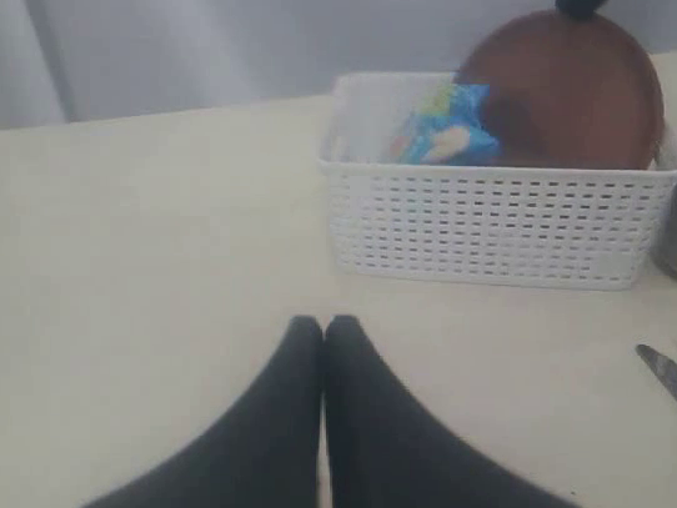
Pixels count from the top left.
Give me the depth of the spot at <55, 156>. 58.2 centimetres
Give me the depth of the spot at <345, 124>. 46.8 centimetres
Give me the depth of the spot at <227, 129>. 61.0 centimetres
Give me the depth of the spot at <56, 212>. 50.2 centimetres
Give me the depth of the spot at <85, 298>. 41.6 centimetres
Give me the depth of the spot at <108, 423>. 33.6 centimetres
